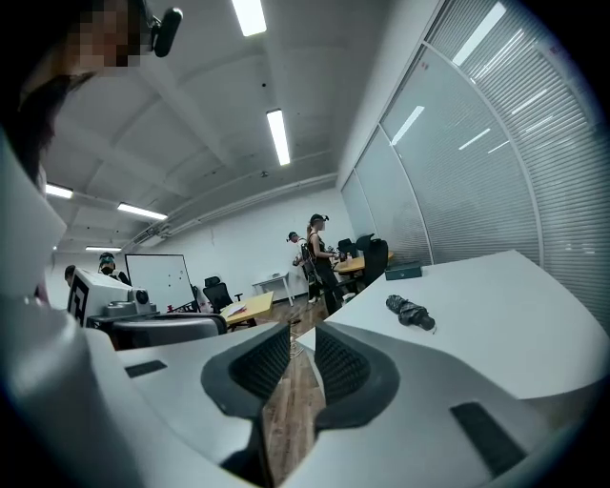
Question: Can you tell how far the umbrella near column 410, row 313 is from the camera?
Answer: Around 1.3 feet

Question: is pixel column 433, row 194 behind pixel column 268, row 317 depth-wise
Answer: Nope

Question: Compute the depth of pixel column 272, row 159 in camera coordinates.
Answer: Around 10.6 feet

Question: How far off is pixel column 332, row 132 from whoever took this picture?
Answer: Around 8.7 feet

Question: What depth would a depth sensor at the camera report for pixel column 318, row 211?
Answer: Around 11.6 feet

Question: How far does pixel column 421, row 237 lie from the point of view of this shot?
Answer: Around 4.4 feet

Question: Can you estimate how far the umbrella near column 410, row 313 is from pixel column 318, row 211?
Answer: Around 10.9 feet

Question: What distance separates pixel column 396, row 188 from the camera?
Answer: Around 5.0 feet

